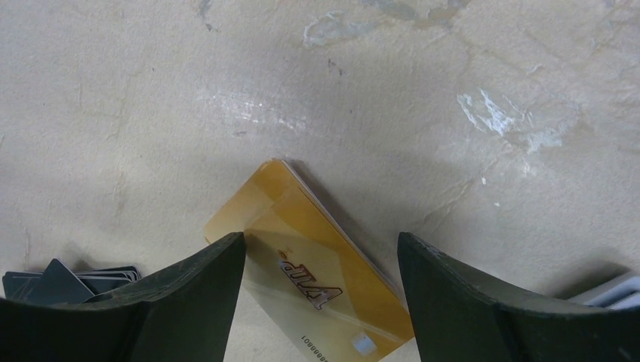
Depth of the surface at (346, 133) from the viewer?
15.1 centimeters
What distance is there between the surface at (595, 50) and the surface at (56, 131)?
26.6 centimeters
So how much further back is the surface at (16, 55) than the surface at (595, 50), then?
5.5 centimeters
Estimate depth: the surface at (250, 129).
16.0 centimeters
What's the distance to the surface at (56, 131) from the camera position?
18.4 centimeters
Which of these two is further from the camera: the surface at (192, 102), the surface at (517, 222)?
The surface at (192, 102)
